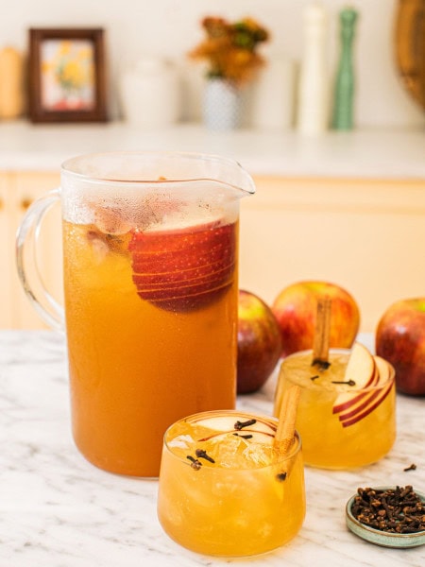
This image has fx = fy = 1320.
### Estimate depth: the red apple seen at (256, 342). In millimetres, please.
1098 millimetres

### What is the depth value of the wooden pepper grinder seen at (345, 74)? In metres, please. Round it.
2.42 metres

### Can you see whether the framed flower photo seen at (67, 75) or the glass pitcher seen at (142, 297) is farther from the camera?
The framed flower photo

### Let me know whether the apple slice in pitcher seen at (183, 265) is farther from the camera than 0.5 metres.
Yes

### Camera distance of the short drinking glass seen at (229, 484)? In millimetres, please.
852 millimetres

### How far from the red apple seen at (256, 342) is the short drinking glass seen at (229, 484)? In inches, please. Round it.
10 inches

